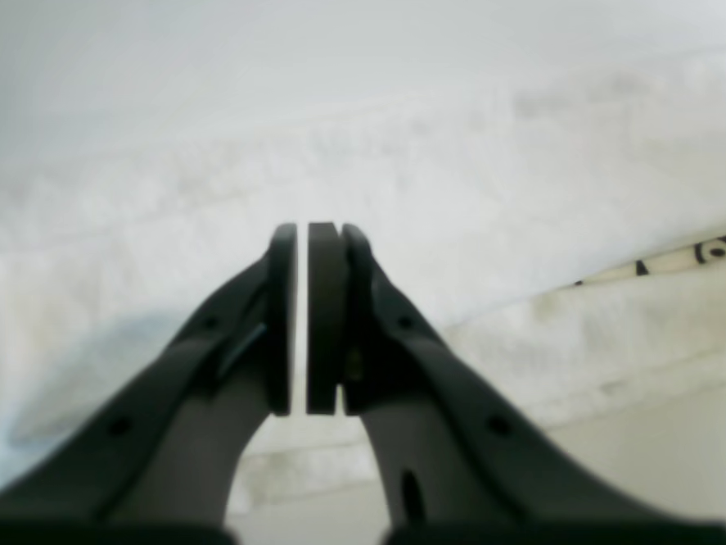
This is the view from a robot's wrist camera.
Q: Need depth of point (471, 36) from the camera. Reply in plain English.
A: In camera coordinates, point (471, 36) has a depth of 21.1 cm.
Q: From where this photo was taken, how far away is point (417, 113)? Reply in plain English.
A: Point (417, 113) is at a depth of 19.9 cm.
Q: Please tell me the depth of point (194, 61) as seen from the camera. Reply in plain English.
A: Measured from the camera, point (194, 61) is 18.3 cm away.
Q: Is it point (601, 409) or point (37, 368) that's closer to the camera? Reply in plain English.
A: In the comparison between point (601, 409) and point (37, 368), the closer to the camera is point (37, 368).
